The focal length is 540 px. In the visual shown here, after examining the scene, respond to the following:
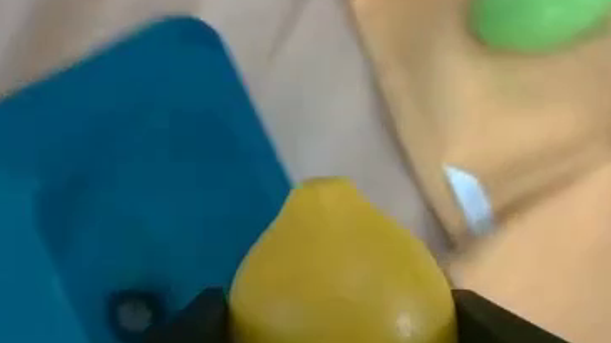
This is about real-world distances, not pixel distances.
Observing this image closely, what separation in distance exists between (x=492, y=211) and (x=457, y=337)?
157mm

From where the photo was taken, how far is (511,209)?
24.1 cm

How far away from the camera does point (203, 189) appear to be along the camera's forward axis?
250 millimetres

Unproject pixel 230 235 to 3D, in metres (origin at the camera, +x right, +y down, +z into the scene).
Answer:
(-0.034, 0.029, 0.246)

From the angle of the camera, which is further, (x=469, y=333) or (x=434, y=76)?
(x=434, y=76)

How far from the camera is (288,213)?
98 mm

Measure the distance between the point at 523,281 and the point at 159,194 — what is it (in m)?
0.165

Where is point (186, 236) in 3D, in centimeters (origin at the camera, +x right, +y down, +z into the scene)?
(-5.4, 3.0, 24.7)

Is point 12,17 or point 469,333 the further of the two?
point 12,17

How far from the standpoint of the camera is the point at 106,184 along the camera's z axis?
9.92 inches

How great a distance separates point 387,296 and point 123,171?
0.194 metres

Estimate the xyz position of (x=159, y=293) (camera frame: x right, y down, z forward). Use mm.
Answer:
(-66, 55, 242)

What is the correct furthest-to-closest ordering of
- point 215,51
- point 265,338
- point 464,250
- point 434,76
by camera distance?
1. point 434,76
2. point 464,250
3. point 215,51
4. point 265,338

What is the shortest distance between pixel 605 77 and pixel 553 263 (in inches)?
3.41

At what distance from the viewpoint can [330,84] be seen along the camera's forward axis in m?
0.258

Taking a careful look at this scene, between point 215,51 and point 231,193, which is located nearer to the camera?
point 215,51

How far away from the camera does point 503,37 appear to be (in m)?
0.234

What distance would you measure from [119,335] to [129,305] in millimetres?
14

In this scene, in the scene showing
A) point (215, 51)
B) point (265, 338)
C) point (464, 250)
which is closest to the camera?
point (265, 338)

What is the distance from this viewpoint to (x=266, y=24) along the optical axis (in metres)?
0.265

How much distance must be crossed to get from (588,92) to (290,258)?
21.0 centimetres

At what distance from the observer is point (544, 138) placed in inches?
9.78

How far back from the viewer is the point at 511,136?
0.249 metres
